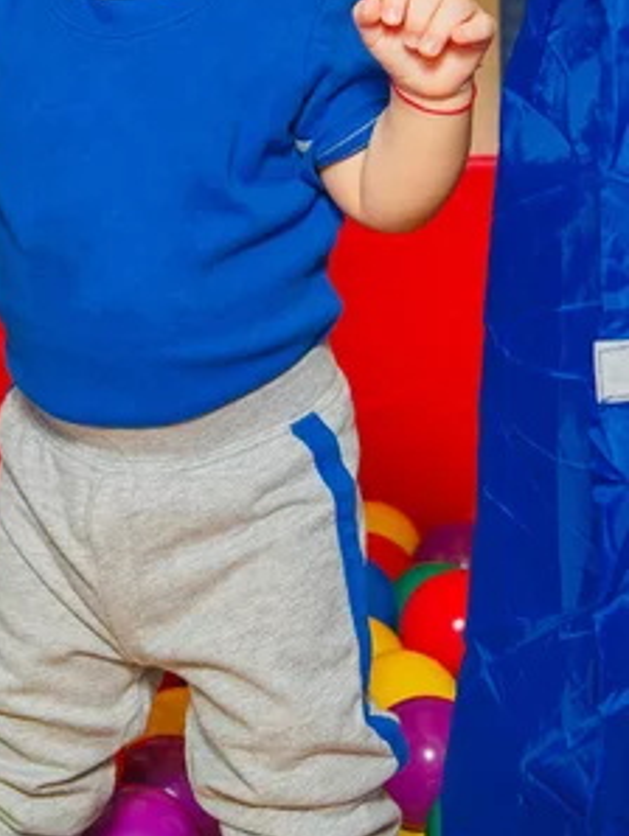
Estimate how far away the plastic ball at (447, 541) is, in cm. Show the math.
Edges: (418, 548), (472, 548)
Physical size ≈ 4.7 cm
Size in the image = 472 − 418 = 54 px
Focal length ≈ 2360 px
Depth = focal length × physical size ÷ size in the image = 2360 × 4.7 ÷ 54 = 205.4 cm
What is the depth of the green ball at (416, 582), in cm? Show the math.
Edges: (397, 618), (455, 565)
Physical size ≈ 6.7 cm
Size in the image = √((455 − 397)² + (618 − 565)²) = 79 px
Depth = focal length × physical size ÷ size in the image = 2360 × 6.7 ÷ 79 = 200.2 cm
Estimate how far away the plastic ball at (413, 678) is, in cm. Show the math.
Edges: (371, 681), (455, 681)
Physical size ≈ 6.6 cm
Size in the image = 455 − 371 = 84 px
Depth = focal length × physical size ÷ size in the image = 2360 × 6.6 ÷ 84 = 185.4 cm
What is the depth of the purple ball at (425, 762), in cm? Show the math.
Edges: (424, 696), (417, 829)
Physical size ≈ 9.8 cm
Size in the image = √((424 − 417)² + (829 − 696)²) = 133 px
Depth = focal length × physical size ÷ size in the image = 2360 × 9.8 ÷ 133 = 173.9 cm
